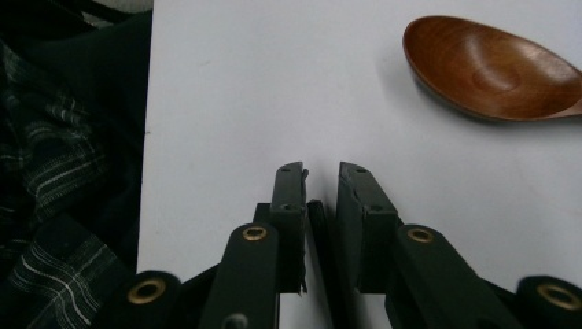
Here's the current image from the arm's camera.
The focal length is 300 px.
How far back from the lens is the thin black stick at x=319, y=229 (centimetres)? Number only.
9.4
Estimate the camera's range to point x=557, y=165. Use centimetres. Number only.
10.7
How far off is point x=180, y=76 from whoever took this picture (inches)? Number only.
5.8
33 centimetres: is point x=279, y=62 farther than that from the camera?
No.
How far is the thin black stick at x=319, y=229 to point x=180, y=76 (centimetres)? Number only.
10.6
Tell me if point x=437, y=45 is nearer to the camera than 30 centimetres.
Yes.
